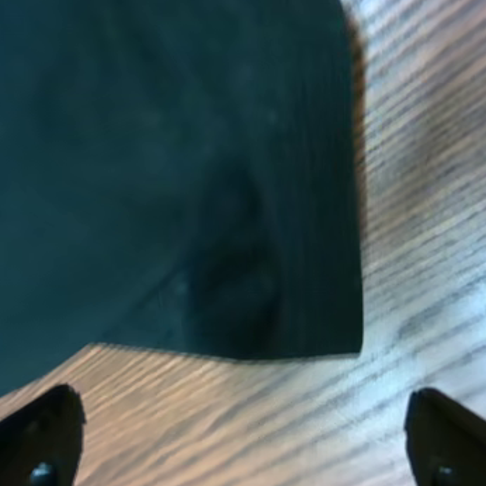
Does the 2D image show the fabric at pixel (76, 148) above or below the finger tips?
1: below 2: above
2
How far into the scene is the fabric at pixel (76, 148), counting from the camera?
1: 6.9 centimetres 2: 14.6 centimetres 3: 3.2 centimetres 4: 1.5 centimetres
2
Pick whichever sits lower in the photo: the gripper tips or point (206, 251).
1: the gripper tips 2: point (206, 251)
1
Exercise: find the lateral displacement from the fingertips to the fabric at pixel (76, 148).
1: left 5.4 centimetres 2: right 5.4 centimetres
1
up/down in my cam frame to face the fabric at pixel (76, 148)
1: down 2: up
2
